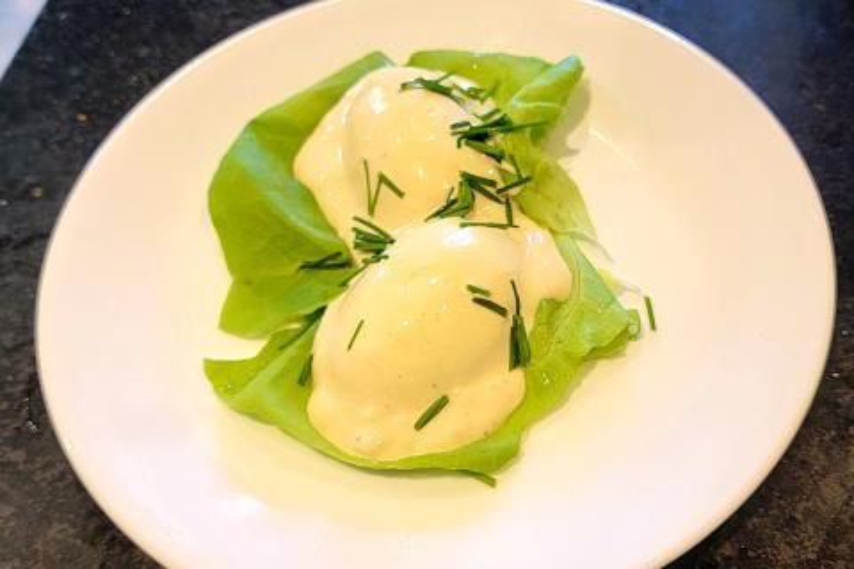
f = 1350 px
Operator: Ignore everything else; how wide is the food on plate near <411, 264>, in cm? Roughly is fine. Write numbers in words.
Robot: twelve centimetres
